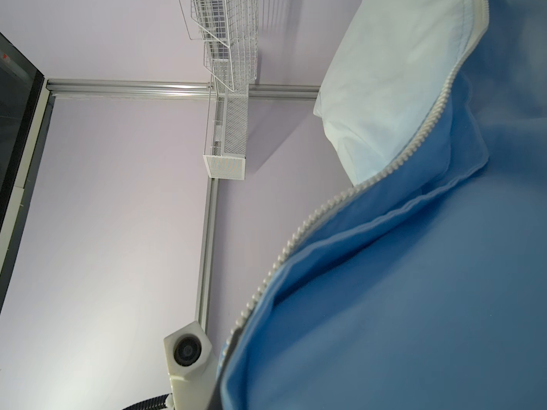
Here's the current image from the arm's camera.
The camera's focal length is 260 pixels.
the point at (247, 239) depth (from camera): 710 millimeters
spatial distance the point at (181, 233) to the point at (98, 262): 234 millimeters
the point at (297, 185) camera depth: 762 millimeters
